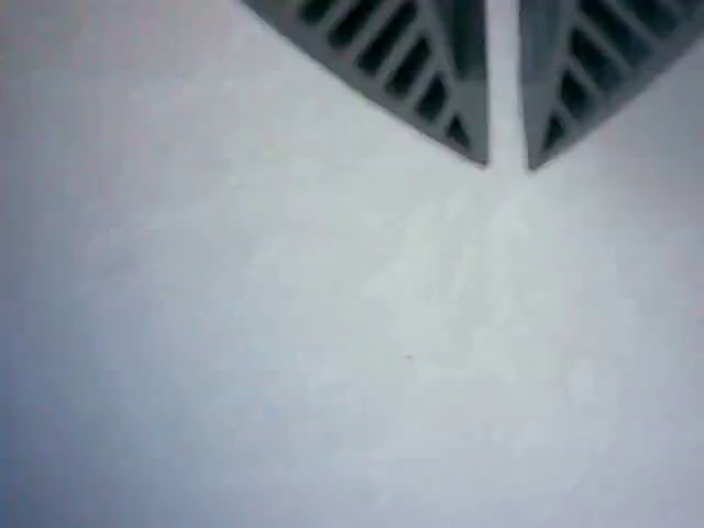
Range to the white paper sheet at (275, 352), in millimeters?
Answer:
180 millimeters.
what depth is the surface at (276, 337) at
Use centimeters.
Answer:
18.3 centimeters.
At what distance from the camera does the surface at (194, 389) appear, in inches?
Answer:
6.9 inches.
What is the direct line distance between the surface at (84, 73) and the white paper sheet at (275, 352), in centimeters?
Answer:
17.0 centimeters.
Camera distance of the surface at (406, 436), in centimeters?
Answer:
16.5 centimeters.
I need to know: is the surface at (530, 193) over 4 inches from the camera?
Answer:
Yes.
